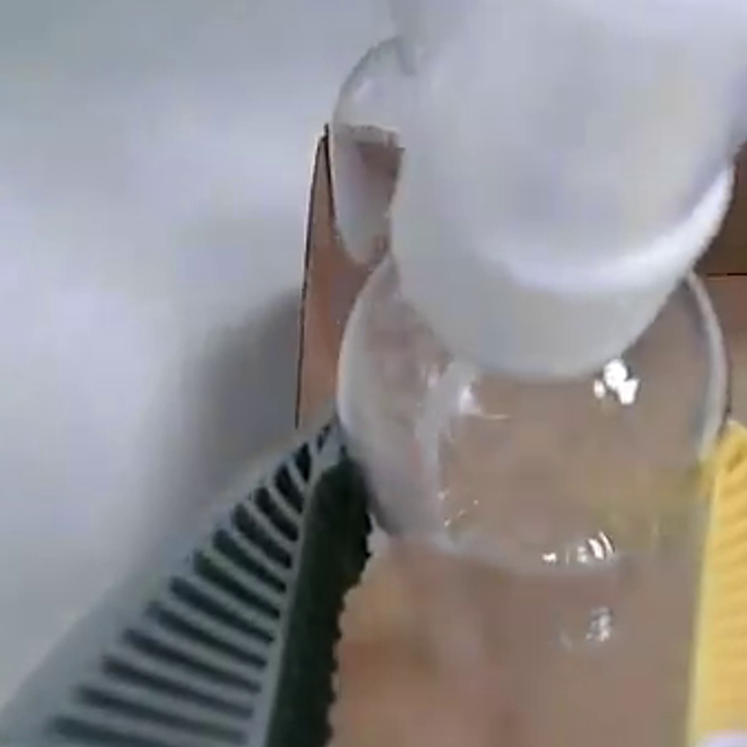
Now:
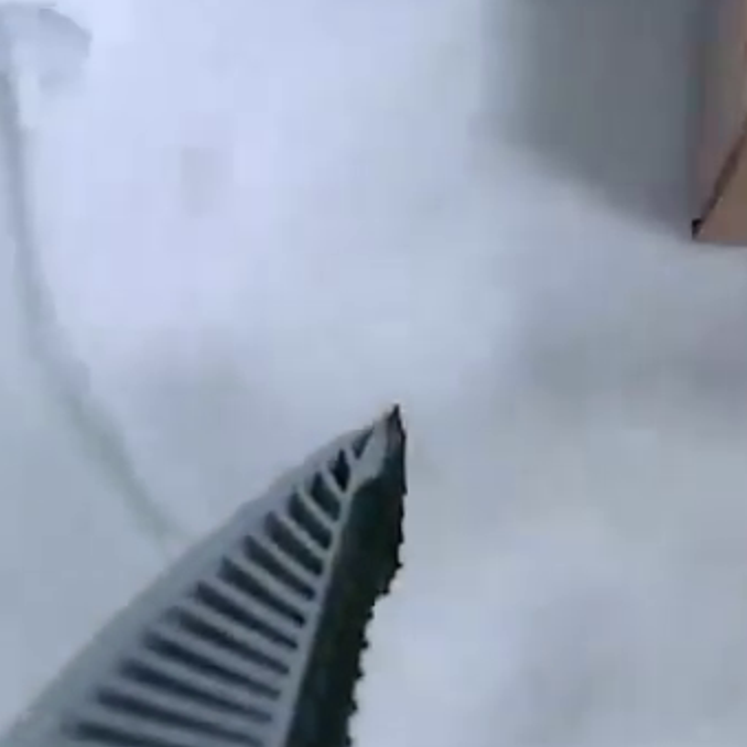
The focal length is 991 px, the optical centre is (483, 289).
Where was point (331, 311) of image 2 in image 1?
out of view
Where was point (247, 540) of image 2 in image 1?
on the gripper
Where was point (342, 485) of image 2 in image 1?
on the gripper
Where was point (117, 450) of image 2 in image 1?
out of view
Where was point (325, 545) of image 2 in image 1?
on the gripper
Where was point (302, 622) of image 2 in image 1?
on the gripper
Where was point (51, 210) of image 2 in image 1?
out of view
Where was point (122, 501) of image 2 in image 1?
out of view
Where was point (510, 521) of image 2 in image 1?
out of view
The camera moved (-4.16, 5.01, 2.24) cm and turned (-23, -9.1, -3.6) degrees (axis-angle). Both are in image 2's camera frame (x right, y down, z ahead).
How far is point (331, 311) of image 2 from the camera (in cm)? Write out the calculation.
Match in image 1: out of view, so can't triangulate
Depth ≈ 18.4 cm
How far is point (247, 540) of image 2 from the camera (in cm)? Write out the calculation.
Match in image 1: it moves with the camera, so can't triangulate
Depth ≈ 10.4 cm
